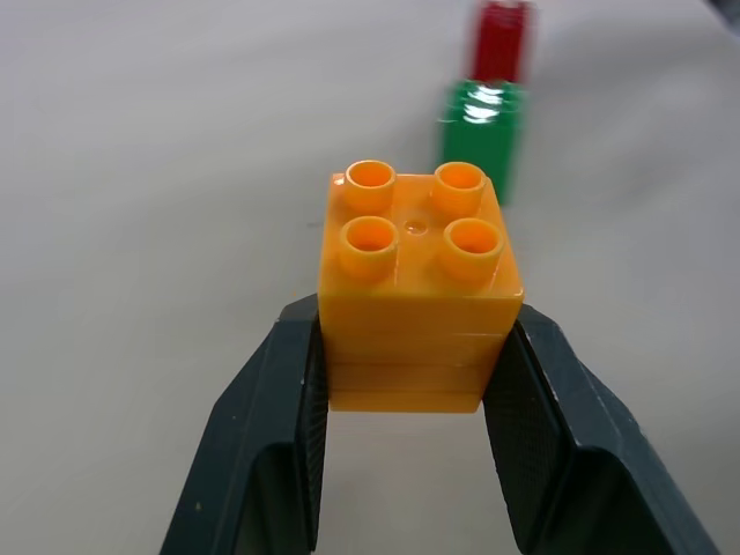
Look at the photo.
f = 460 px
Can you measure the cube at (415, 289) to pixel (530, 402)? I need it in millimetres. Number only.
24

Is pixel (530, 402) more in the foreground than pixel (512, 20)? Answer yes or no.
yes

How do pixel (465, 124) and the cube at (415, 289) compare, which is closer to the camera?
cube at (415, 289)

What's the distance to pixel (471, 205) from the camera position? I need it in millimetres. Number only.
83

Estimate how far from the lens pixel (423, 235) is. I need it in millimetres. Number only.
81

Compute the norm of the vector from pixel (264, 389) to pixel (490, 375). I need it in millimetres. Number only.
42

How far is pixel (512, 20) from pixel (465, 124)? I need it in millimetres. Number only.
88

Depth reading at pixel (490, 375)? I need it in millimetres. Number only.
85

